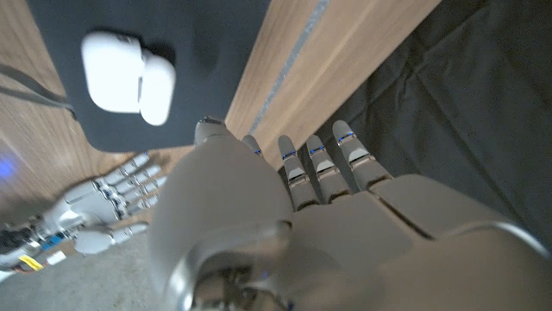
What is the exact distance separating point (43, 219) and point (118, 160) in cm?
15.4

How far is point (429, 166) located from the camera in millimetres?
386

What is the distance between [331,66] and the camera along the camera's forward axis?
0.373 meters

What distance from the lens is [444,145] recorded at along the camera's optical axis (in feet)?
1.202

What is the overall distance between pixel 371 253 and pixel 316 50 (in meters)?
0.333

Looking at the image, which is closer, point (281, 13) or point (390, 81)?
point (281, 13)

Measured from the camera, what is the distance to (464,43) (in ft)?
1.112

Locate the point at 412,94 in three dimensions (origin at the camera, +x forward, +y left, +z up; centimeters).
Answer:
(40.5, -29.7, 12.8)

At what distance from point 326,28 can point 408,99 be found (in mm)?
250

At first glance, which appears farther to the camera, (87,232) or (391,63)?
(391,63)

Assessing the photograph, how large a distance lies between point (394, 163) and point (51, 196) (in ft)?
2.228

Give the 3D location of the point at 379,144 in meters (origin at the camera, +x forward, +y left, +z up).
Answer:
(0.463, -0.261, 0.035)

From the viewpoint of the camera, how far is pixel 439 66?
36.7 cm

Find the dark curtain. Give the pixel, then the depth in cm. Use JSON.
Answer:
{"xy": [483, 103], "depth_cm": 32.4}

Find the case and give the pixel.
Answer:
[116, 73]

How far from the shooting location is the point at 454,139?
35.4cm

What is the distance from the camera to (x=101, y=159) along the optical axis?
31.9cm

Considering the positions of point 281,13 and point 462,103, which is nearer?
point 281,13

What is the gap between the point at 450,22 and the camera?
35.6cm
